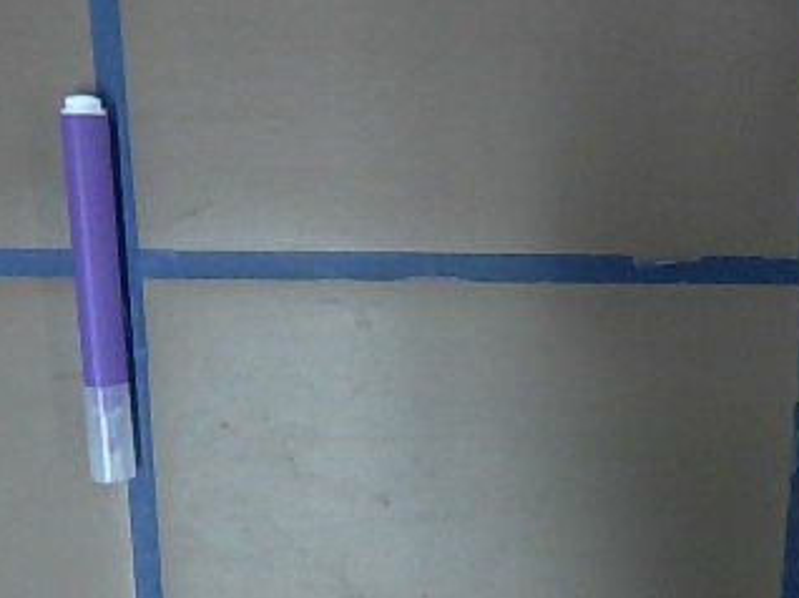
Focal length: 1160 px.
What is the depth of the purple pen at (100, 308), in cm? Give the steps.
True size ≈ 13.5 cm
Opposite edges: (82, 94), (115, 482)
Apparent size = √((115 - 82)² + (482 - 94)²) = 389 px
Depth = focal length × true size / apparent size = 1160 × 13.5 / 389 = 40.3 cm
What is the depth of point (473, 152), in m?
0.398
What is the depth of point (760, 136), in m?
0.395
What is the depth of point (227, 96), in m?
0.394
